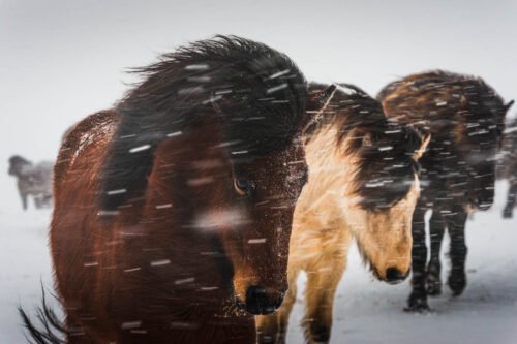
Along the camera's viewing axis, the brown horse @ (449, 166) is 3.8 metres out.
